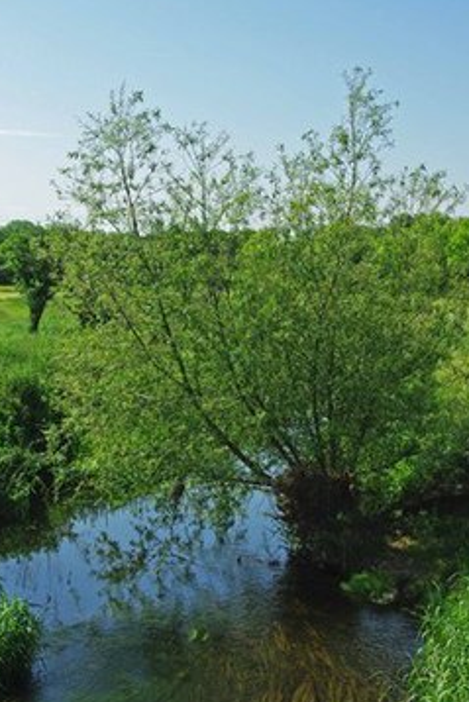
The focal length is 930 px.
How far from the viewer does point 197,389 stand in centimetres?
1472

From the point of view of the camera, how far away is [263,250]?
14363mm

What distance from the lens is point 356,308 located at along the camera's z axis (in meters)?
14.3

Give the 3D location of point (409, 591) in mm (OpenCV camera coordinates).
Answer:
(2554, 3516, 13827)

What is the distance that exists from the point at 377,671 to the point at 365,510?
4.49m

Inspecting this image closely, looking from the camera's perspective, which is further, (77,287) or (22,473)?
(22,473)

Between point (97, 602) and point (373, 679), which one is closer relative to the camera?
point (373, 679)

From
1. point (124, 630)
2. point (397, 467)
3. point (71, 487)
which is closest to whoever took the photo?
point (124, 630)

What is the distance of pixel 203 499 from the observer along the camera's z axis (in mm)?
15495

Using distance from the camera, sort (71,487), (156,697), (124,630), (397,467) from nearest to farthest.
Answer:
(156,697), (124,630), (397,467), (71,487)

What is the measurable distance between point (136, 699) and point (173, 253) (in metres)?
6.58

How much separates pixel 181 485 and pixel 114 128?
5.95 meters

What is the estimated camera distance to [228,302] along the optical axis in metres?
14.5

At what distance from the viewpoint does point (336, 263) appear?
14.4m

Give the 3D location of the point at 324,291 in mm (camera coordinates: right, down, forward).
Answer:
(1393, -928, 14363)

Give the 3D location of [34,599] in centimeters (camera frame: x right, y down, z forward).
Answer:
(-311, 386, 1449)

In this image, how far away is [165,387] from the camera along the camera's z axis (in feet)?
48.0

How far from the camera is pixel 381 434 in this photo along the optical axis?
15.2 m

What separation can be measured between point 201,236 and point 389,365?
3.58m

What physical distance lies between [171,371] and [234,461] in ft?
6.61

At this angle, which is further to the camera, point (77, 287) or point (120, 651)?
point (77, 287)

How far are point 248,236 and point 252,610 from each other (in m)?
5.72

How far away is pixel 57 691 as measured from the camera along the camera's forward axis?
11.3 meters
